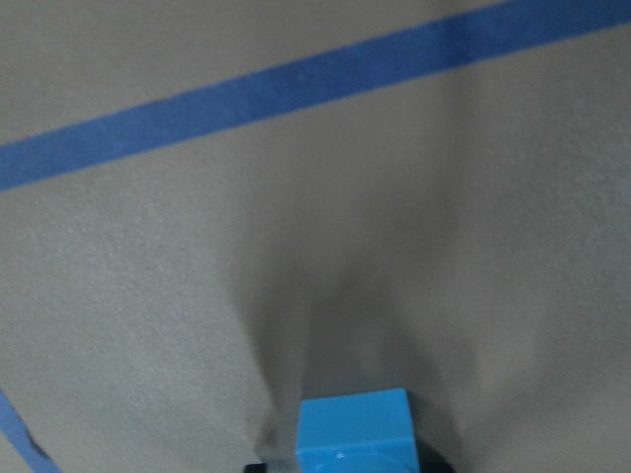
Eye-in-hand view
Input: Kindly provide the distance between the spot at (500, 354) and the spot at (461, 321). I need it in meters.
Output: 0.017 m.
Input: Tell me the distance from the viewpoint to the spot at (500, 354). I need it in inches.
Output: 5.4 in.
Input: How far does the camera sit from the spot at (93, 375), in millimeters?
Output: 149 mm.
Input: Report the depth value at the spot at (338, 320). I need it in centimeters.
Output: 13.5 cm.
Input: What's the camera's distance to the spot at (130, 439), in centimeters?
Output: 16.1 cm.
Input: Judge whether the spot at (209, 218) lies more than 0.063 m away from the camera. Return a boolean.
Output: True
